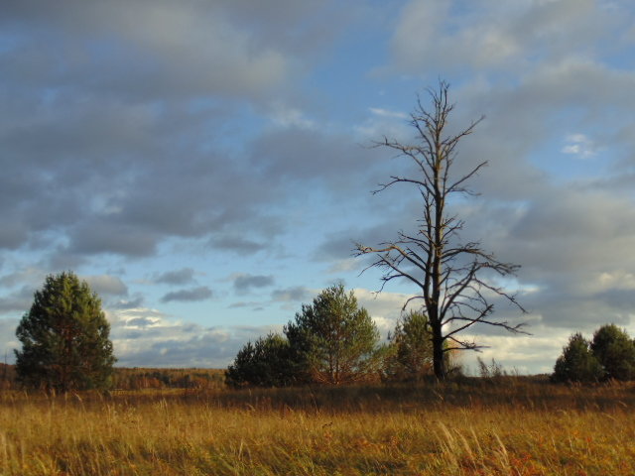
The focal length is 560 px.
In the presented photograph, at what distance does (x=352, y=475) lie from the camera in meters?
6.85

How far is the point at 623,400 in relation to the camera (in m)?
15.9

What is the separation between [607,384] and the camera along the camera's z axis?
66.1 feet

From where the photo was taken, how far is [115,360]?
2956 centimetres

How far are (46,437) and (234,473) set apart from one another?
4.06m

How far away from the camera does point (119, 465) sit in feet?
24.6

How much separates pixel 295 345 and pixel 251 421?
17.5 m

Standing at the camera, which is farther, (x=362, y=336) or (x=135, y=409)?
(x=362, y=336)

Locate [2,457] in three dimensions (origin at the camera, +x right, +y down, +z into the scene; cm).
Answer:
(-451, 314, 796)

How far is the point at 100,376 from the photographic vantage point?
28750 millimetres

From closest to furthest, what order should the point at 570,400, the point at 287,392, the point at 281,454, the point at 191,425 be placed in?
the point at 281,454 < the point at 191,425 < the point at 570,400 < the point at 287,392

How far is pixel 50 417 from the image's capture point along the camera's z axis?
416 inches

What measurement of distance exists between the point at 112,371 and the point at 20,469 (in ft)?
76.5

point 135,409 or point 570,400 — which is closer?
point 135,409

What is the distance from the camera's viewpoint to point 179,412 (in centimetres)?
1220

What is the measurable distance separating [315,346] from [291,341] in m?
2.18

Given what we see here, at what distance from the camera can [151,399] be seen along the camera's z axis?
58.4ft

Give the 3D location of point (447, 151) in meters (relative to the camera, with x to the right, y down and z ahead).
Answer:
(5.06, -3.37, 21.59)

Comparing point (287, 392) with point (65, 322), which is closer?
point (287, 392)

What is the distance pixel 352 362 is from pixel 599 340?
466 inches

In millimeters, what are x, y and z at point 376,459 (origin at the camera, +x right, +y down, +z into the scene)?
(774, 2906, 7293)

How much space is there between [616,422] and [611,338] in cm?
1819

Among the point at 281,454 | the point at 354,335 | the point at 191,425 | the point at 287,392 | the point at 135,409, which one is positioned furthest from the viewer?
the point at 354,335
